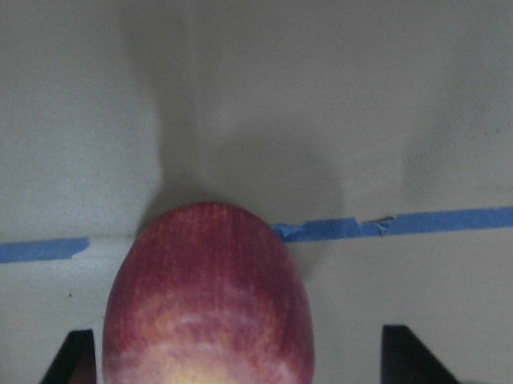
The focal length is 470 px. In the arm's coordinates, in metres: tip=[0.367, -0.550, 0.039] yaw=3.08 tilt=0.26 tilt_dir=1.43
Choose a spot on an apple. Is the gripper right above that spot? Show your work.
Apple: at (208, 332)
Spot straight below the gripper: (235, 339)
Offset right in the picture ≈ -0.009 m
Offset up in the picture ≈ 0.019 m
Picture right, in the arm's axes = (cos(yaw), sin(yaw)) = (cos(3.08), sin(3.08)) = (-0.998, 0.062)
Picture up, in the arm's axes = (-sin(yaw), cos(yaw)) = (-0.062, -0.998)
Move = offset right × picture right + offset up × picture up = -0.009 × (-0.998, 0.062) + 0.019 × (-0.062, -0.998) = (0.008, -0.020) m
Target = tip + move = (0.367, -0.550) + (0.008, -0.020) = (0.375, -0.570) m
Distance to move = √(0.008² + (-0.020)²) = 0.022 m
Lined up (within 0.02 m)? 0.022 ≥ 0.02, so no
